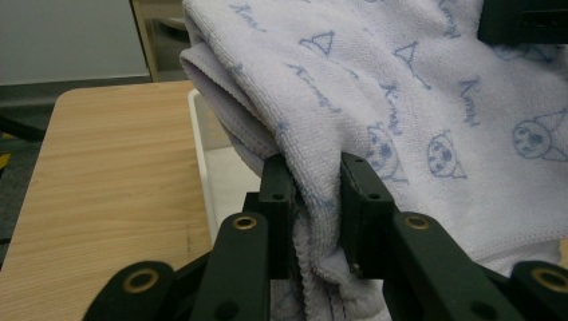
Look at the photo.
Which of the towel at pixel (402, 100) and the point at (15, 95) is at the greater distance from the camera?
The point at (15, 95) is deeper.
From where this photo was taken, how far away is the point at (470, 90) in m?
0.14 m or so.
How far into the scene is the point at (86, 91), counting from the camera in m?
That's 0.41 m.
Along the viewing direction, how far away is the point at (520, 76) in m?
About 0.14 m from the camera.
